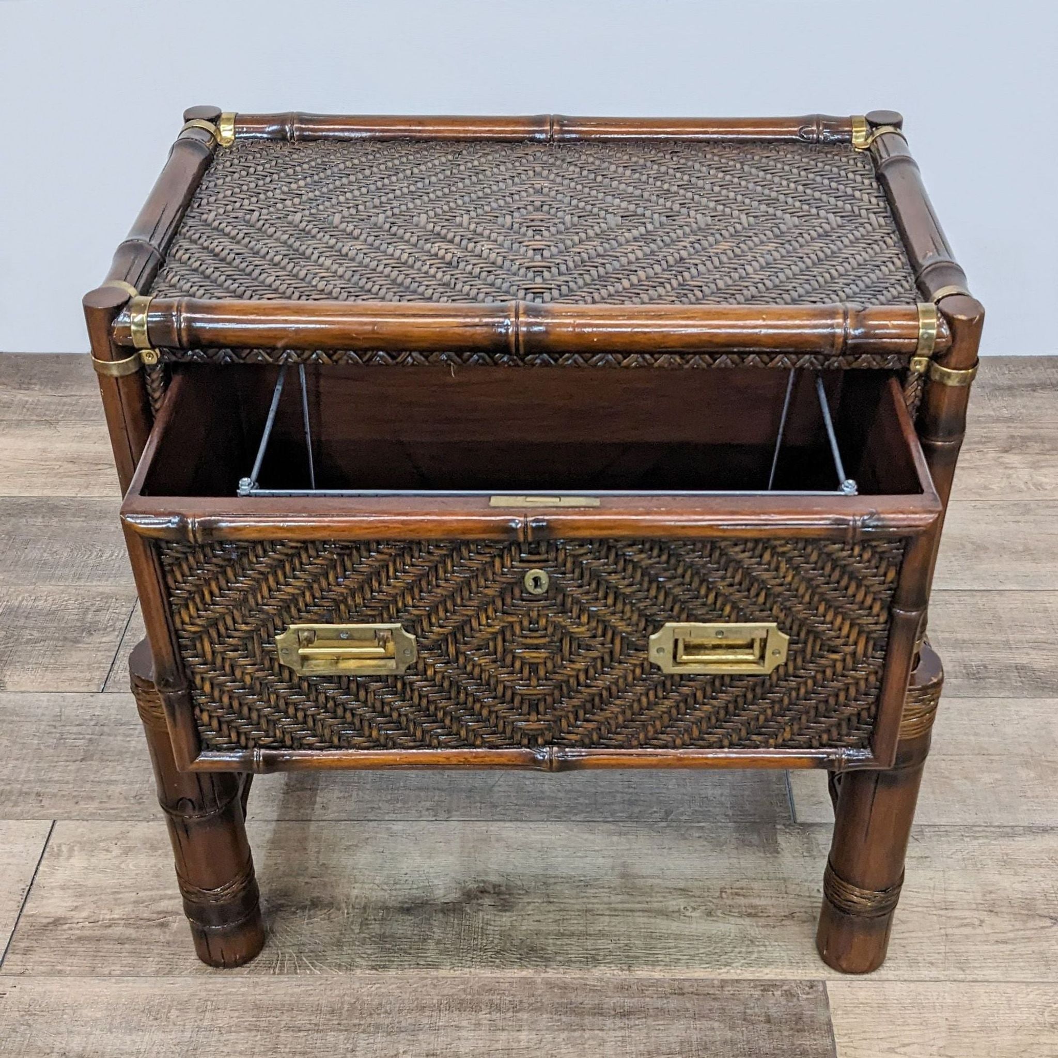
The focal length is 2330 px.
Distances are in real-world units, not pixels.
Now find how far the spot at pixel (491, 569) is from the spot at pixel (971, 37).

3.4 feet

What's the range from the camera to the braided woven trim seen at (533, 360)?

5.2 feet

Tell me the distance from the viewpoint to the bamboo frame rail seen at (526, 329).

5.1 feet

How far is the open drawer seen at (535, 568) away from the brass plate on drawer seen at (718, 649)?

0.5 feet

What distance separates the bamboo frame rail seen at (526, 329) from the braided woven trim seen at (533, 360)?

0.1 feet

How much distance separates the camera from the open drawer seen at (535, 568)?

5.0 feet

closer to camera: the spot at pixel (491, 569) or the spot at pixel (540, 392)?

the spot at pixel (491, 569)

